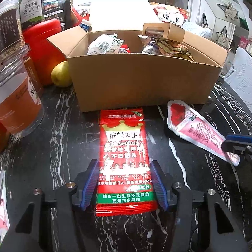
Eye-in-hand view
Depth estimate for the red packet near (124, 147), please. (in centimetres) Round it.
13 cm.
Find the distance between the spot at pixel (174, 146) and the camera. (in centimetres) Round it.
14 cm.
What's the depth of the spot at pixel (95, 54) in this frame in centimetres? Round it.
10 cm.
